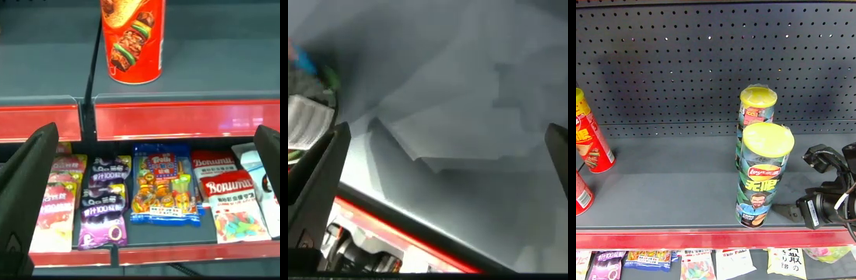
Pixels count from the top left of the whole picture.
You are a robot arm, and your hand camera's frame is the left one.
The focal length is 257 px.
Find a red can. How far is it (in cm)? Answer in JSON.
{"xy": [133, 39], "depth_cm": 25.5}
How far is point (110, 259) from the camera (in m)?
0.571
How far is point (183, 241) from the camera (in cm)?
57.4
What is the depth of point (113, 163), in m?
0.703
